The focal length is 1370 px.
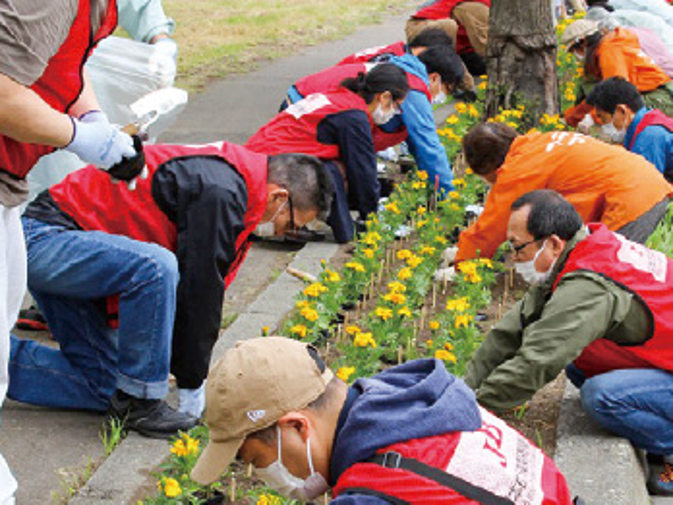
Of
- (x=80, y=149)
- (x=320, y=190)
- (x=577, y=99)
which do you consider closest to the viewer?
(x=80, y=149)

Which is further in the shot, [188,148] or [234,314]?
[234,314]

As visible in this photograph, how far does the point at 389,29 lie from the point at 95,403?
39.5ft

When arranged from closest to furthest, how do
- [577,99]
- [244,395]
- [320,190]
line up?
[244,395], [320,190], [577,99]

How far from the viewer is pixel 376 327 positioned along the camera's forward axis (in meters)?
5.60

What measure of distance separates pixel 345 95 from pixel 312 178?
2413 mm

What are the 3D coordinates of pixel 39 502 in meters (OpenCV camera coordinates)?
(-1.00, 0.84, 4.68)

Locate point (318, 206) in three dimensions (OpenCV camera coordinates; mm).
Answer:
(-67, -170, 5033)

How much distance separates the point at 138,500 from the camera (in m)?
4.55

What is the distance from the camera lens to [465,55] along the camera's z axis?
11.9 metres

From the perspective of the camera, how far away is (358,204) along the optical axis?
7.55 meters

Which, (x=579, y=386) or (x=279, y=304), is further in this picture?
(x=279, y=304)

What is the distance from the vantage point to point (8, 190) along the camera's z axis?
4.01 meters

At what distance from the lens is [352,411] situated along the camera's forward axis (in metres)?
2.85

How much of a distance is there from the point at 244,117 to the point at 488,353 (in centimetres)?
626

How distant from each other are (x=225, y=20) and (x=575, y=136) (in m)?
11.0

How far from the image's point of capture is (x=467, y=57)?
1190cm

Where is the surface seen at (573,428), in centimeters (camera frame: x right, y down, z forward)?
(90, 67, 521)

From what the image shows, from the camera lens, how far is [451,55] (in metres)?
8.98

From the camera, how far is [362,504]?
269cm

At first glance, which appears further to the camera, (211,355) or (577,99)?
(577,99)

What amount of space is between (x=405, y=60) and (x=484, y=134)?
189 centimetres

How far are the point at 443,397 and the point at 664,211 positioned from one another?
4173 millimetres
